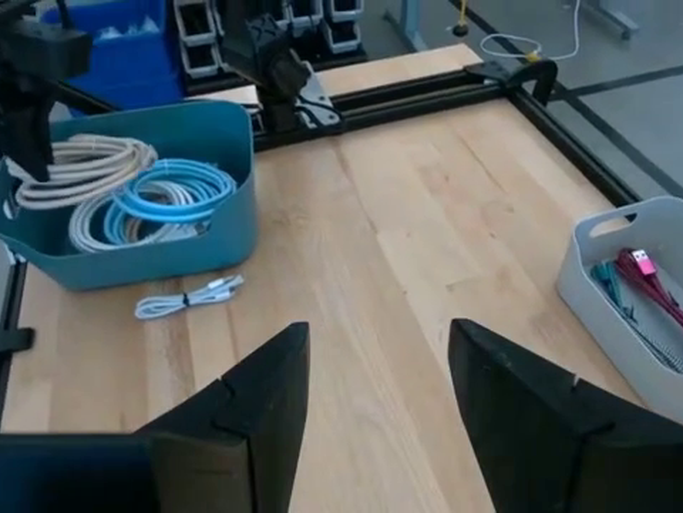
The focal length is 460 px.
The range offset of the spot at pixel (522,27) beyond the spot at pixel (228,36) is 2184 millimetres.
Checking the spot at pixel (466,96) against the spot at pixel (295,388), the farther from the camera turns out to be the spot at pixel (466,96).
In camera coordinates, the spot at pixel (282,366) has a depth of 78 millimetres.
Measured from the camera, the spot at pixel (312,289) is 520 millimetres away.
The range from the camera to the spot at pixel (246,479) is 57 millimetres.
